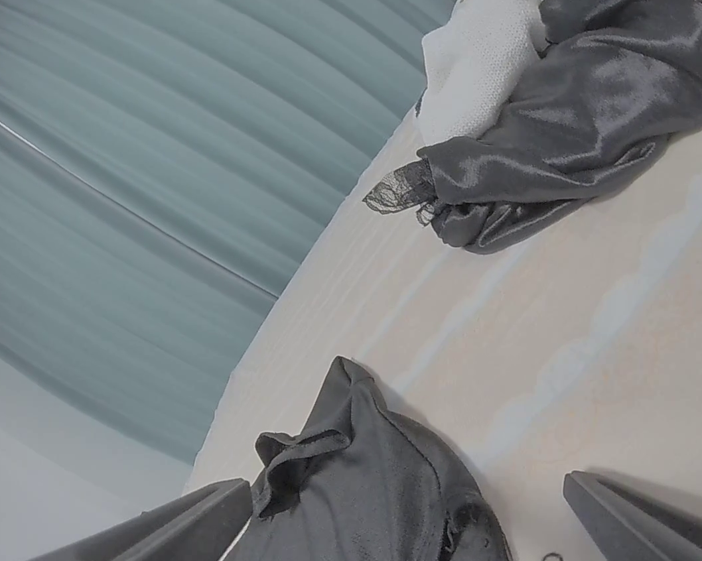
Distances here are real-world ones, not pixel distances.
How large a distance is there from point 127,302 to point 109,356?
0.406m

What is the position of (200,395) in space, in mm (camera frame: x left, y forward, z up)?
(921, 1940, -671)

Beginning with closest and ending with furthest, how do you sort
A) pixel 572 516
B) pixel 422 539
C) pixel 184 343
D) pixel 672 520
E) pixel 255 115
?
1. pixel 672 520
2. pixel 572 516
3. pixel 422 539
4. pixel 255 115
5. pixel 184 343

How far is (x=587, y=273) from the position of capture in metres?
0.117

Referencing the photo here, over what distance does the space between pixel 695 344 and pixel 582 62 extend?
0.131 meters

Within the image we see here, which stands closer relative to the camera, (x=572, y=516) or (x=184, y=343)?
(x=572, y=516)

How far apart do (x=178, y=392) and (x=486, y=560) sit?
2.218 meters

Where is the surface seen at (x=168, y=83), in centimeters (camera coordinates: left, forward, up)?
(78.8, 129.7, 83.6)

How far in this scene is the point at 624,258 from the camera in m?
0.104

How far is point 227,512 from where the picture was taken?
0.252 ft

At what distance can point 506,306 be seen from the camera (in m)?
0.152

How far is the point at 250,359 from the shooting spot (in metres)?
1.062

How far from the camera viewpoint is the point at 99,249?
61.78 inches

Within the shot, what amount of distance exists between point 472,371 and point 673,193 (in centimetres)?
11.4

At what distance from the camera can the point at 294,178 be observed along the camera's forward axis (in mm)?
1476

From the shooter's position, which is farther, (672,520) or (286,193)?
(286,193)

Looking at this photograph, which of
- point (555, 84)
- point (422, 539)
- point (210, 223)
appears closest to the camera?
point (422, 539)

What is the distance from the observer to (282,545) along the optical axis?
20.6 centimetres

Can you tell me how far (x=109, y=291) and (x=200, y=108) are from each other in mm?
1043

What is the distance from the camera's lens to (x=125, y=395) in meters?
1.906

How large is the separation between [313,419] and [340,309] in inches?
7.09

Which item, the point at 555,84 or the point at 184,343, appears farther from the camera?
the point at 184,343

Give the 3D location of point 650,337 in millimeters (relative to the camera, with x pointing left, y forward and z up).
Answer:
(-91, 81, -16)
